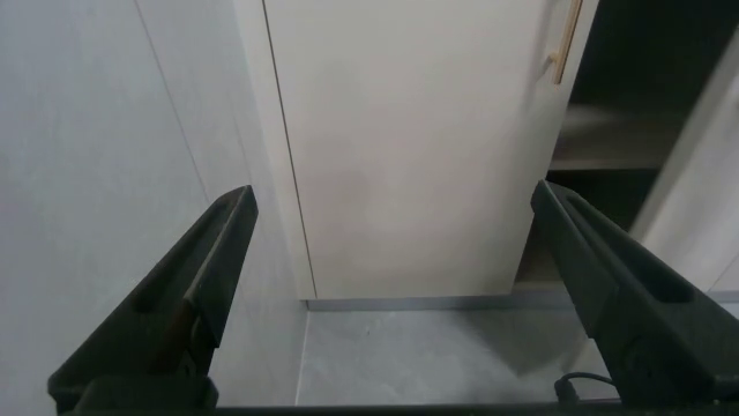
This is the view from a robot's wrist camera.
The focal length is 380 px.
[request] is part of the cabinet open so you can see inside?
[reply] Yes, on the right side.
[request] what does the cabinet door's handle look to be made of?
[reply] It looks like metal with a brass or gold finish.
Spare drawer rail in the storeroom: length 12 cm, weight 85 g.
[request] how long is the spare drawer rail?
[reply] The spare drawer rail is 12 cm long.
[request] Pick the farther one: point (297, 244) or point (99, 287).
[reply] point (297, 244)
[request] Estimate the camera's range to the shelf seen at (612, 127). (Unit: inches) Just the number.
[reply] 22.2
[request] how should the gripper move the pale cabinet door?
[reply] Grip the bar handle near the door's top right and swing the door slowly, keeping clear of the wall on the left.
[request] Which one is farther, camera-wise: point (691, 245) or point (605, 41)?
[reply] point (691, 245)
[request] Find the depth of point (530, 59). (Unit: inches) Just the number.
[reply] 19.6
